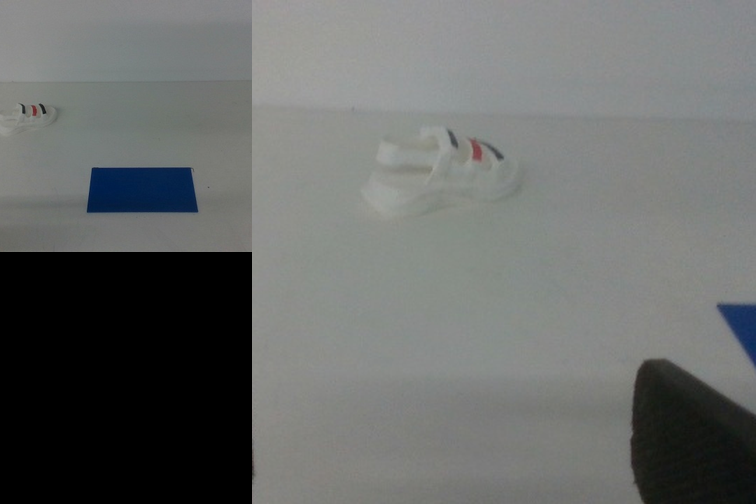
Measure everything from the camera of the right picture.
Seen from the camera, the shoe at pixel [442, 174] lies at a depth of 0.462 m.
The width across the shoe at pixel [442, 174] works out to 0.058 m.
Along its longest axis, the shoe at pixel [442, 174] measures 0.105 m.
